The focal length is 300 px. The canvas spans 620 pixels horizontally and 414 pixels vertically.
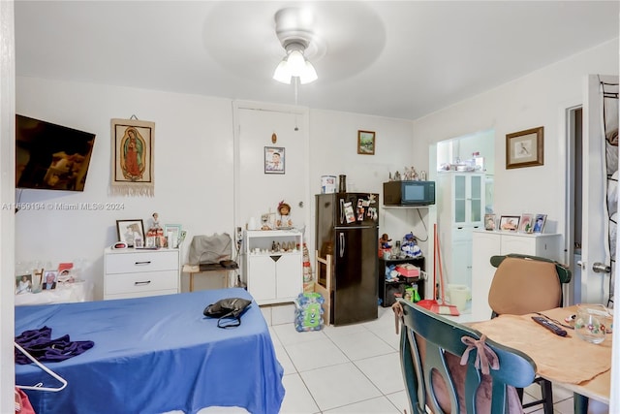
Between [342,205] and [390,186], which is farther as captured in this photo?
[390,186]

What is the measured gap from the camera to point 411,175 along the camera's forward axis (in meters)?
4.34

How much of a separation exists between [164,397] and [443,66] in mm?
3310

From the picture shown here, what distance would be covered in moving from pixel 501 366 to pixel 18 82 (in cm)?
446

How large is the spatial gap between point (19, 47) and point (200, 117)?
63.0 inches

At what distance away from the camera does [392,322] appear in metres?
3.57

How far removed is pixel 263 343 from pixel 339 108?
3253 mm

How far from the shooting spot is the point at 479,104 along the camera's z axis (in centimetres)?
351

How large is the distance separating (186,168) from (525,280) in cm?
351

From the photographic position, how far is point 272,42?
2.34 m

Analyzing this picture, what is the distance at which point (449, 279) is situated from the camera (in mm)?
4137

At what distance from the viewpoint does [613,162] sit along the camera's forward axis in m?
1.86

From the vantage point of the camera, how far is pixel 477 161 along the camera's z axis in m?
4.46

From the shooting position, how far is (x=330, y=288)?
11.4 ft

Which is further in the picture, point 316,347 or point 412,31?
point 316,347

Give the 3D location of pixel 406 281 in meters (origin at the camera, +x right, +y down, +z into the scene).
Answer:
(1.34, 1.04, 4.12)

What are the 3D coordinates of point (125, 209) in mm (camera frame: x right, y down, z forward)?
(-2092, 33, 3365)

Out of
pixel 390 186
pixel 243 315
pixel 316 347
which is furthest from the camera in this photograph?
pixel 390 186

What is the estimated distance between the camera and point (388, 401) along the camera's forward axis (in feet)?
6.90

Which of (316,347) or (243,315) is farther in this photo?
(316,347)

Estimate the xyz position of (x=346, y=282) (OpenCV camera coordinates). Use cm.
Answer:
(42, 88, 346)

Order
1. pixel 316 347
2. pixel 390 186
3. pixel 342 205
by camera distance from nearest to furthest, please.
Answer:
pixel 316 347 < pixel 342 205 < pixel 390 186

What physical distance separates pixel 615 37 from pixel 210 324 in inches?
142
